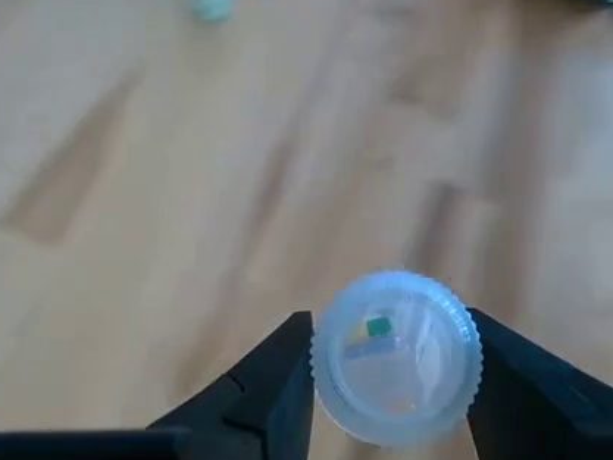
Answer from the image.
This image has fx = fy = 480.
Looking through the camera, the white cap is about three inches away.
